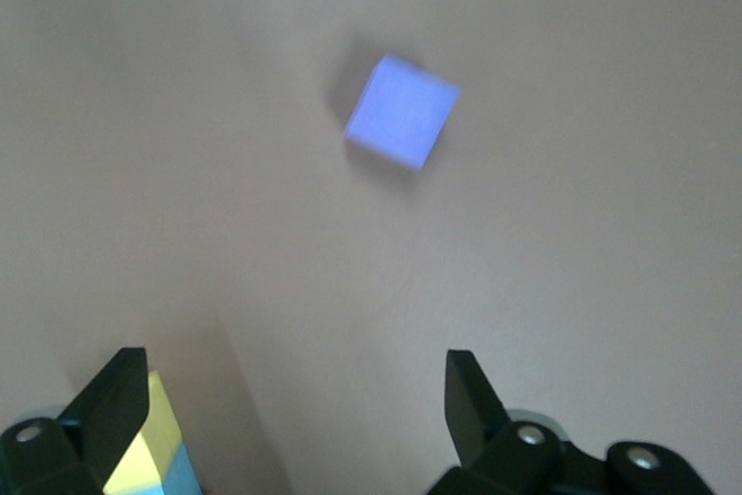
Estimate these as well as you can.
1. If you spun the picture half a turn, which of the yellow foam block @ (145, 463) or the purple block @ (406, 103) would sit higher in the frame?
the yellow foam block
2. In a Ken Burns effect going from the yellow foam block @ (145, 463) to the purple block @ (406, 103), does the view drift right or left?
right
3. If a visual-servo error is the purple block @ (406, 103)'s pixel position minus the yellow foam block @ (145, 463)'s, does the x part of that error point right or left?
right
